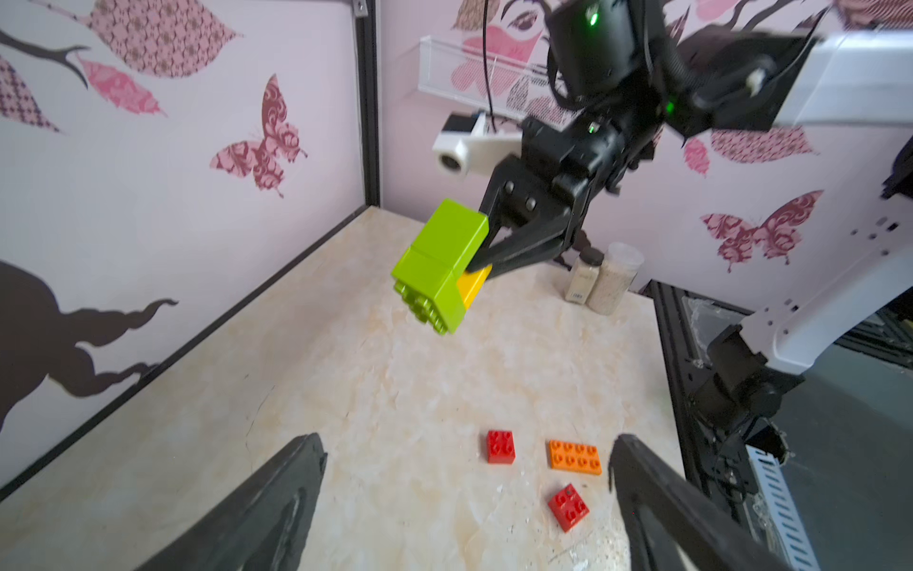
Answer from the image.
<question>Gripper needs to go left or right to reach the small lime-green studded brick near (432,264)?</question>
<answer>Should be left.</answer>
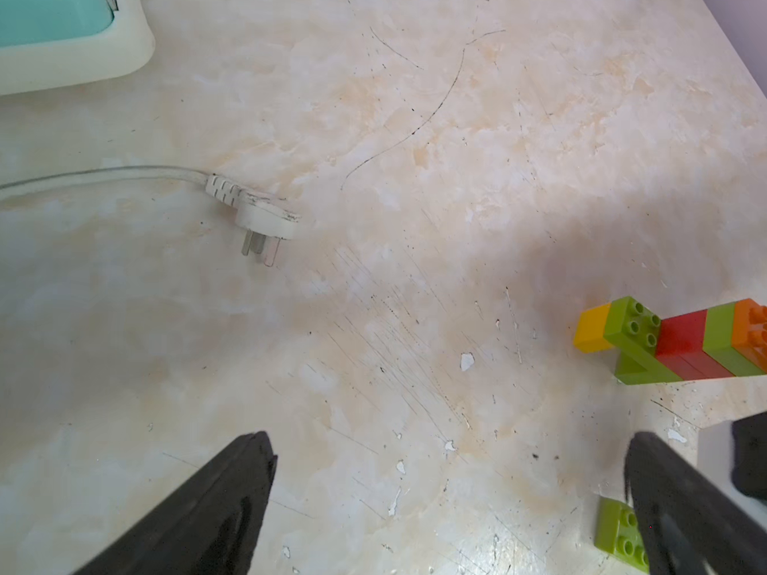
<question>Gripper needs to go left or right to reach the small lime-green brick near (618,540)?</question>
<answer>Should be right.</answer>
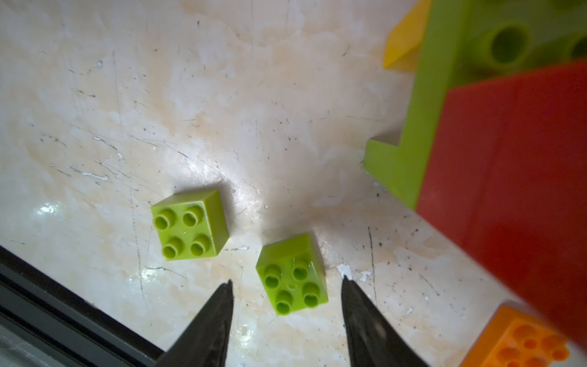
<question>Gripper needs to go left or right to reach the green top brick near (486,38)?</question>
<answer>Should be right.</answer>
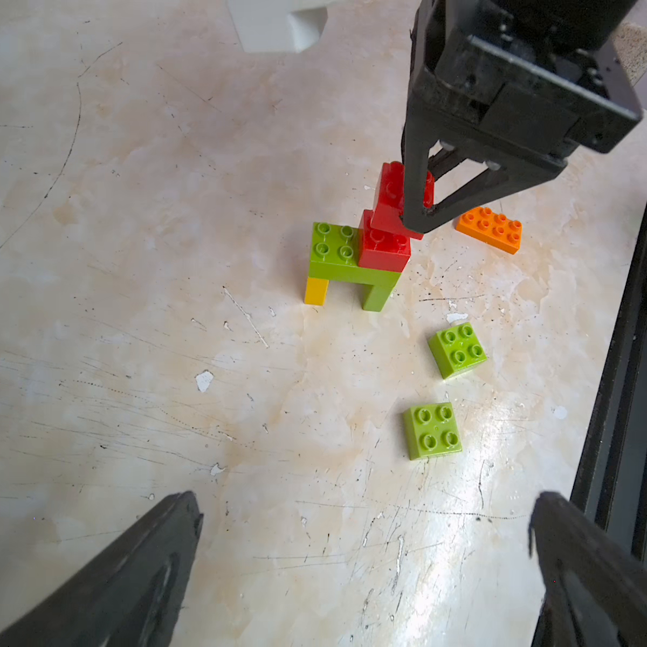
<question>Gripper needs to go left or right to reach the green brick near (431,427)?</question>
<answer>Should be right.</answer>
